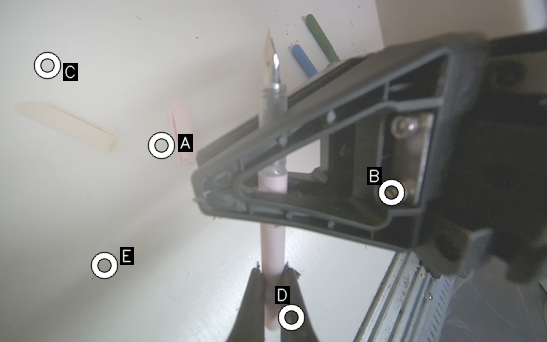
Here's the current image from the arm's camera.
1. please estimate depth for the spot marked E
5.7 inches
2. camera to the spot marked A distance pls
7.0 inches
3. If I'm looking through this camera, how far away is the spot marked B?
2.6 inches
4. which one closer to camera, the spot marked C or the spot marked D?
The spot marked D
